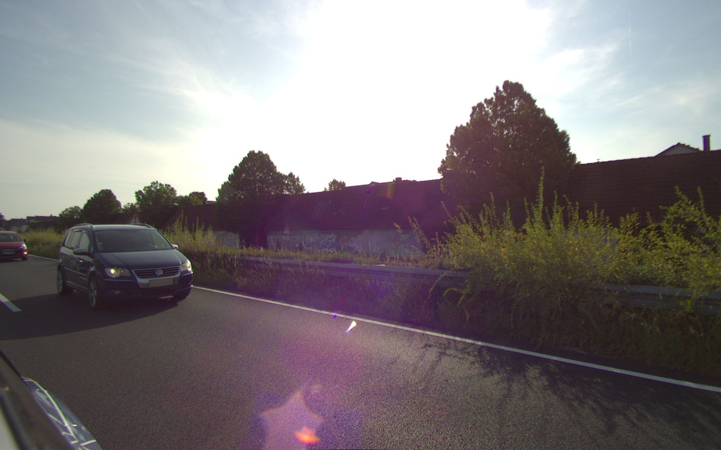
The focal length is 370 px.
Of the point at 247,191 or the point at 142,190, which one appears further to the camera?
the point at 142,190

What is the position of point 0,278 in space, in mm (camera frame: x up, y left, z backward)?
(-1798, 11925, -12627)

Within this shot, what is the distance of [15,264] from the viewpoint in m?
18.4

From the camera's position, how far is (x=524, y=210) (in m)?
23.1

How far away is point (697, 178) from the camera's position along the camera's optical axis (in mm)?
19920

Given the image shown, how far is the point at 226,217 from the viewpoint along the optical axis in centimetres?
4238

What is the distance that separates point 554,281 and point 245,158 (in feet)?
140

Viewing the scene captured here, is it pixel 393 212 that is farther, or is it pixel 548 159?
pixel 393 212

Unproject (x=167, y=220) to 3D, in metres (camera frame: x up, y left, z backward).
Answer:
(0.51, 31.75, -63.58)

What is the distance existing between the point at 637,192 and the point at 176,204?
2535 inches

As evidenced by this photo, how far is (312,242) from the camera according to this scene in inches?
1480

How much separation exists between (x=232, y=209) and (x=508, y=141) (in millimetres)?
30199

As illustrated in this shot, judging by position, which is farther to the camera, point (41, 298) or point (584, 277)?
point (41, 298)

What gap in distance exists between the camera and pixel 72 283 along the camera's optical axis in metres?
8.19

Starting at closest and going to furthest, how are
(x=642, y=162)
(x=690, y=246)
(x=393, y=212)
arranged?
1. (x=690, y=246)
2. (x=642, y=162)
3. (x=393, y=212)

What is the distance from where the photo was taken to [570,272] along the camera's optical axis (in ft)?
17.7

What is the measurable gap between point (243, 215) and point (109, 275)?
38.7 metres

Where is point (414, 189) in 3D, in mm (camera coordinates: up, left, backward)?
(2839, -5153, -32455)

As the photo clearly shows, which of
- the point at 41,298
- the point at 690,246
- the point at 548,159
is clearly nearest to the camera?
the point at 690,246

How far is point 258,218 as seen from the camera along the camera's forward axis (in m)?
42.5

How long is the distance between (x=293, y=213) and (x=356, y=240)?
10784 millimetres

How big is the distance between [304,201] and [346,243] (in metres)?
9.87

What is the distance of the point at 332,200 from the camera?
38.8 meters
